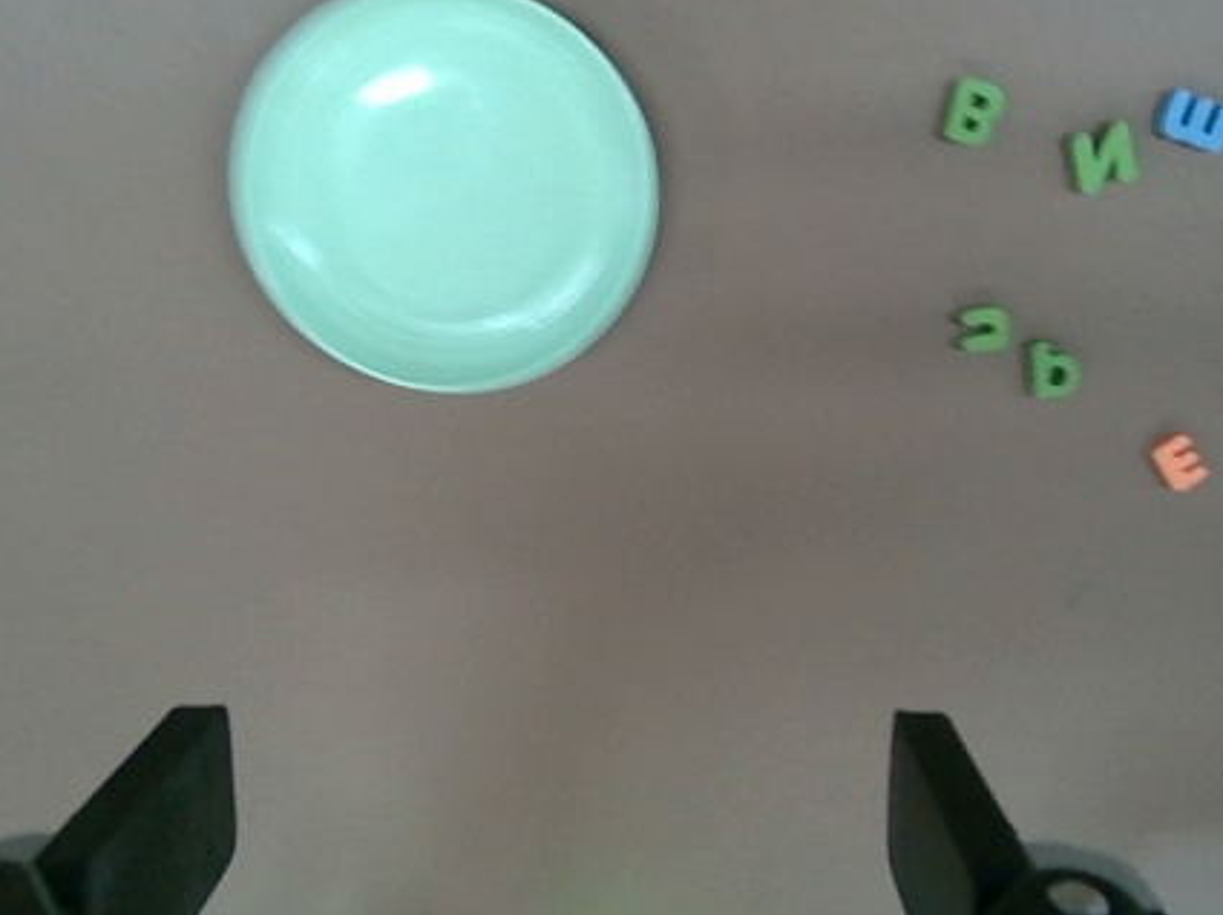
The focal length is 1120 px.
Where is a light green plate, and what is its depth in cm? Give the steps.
Pixel: (444, 182)
Edges: (231, 184), (654, 184)
Apparent size = 654 - 231 = 423 px
True size ≈ 20.2 cm
Distance from the camera = focal length · true size / apparent size = 1120 · 20.2 / 423 = 53.5 cm
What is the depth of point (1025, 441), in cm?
62.8
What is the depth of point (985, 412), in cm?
62.1
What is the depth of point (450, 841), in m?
0.673
